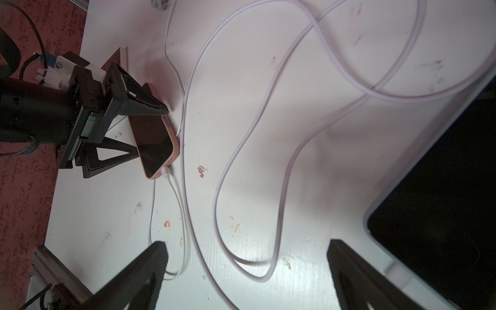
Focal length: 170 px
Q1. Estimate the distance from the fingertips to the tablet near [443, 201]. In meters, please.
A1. 0.131 m

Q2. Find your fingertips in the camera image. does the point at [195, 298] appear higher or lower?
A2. lower

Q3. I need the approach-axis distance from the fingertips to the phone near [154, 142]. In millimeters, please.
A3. 189 mm

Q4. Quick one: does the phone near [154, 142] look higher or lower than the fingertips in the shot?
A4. higher

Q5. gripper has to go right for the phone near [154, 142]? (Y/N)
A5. N

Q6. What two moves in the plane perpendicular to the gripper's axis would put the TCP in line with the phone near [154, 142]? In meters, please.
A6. left 0.145 m; down 0.021 m

